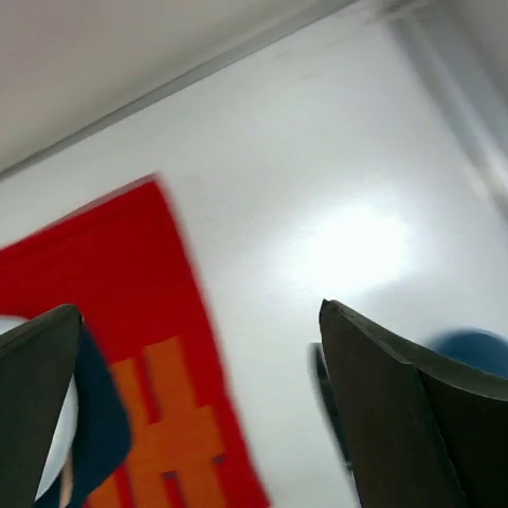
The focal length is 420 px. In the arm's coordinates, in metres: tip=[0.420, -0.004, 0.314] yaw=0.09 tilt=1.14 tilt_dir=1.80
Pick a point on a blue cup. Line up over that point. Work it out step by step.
Blue cup: at (482, 355)
Going straight down, the gripper lands at: (294, 344)
Gap right in the picture ≈ 0.137 m
Gap up in the picture ≈ -0.014 m
Picture right, in the arm's axes = (cos(yaw), sin(yaw)) = (cos(0.09), sin(0.09)) = (0.996, 0.090)
Picture up, in the arm's axes = (-sin(yaw), cos(yaw)) = (-0.090, 0.996)
Move = gap right * picture right + gap up * picture up = 0.137 * (0.996, 0.090) + (-0.014) * (-0.090, 0.996) = (0.138, -0.002) m
Target = tip + move = (0.420, -0.004) + (0.138, -0.002) = (0.558, -0.006) m
Distance to move = sqrt(0.138^2 + (-0.002)^2) = 0.138 m
Lined up to begin with (within 0.02 m)? 0.138 >= 0.02, so no
